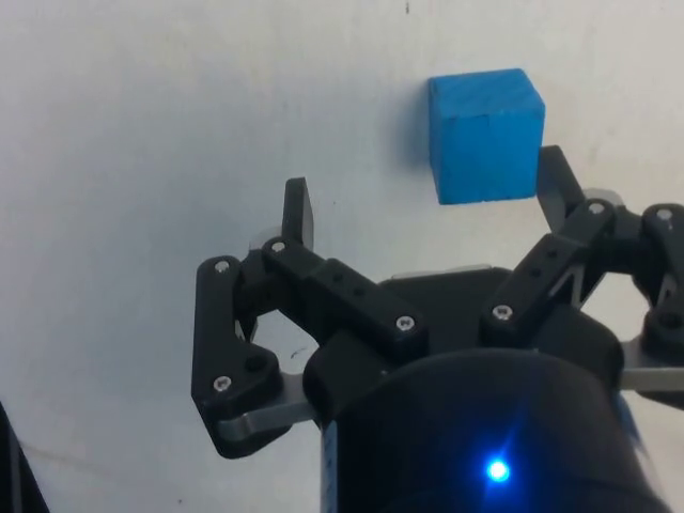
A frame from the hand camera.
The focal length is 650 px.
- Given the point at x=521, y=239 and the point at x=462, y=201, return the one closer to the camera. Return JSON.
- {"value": "point at x=462, y=201"}
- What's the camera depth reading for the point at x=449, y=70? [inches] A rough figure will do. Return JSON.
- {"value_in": 14}
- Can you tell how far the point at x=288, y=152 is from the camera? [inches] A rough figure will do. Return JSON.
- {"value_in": 15}
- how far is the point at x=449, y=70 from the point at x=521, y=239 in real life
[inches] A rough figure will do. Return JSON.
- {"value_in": 5}
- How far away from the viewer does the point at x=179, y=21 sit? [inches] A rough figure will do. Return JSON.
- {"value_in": 13}
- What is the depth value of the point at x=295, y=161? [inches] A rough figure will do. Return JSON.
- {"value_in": 15}
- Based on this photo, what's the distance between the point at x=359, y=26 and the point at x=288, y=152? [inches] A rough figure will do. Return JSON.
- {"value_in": 3}
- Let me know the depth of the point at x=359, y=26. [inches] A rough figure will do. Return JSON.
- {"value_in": 13}
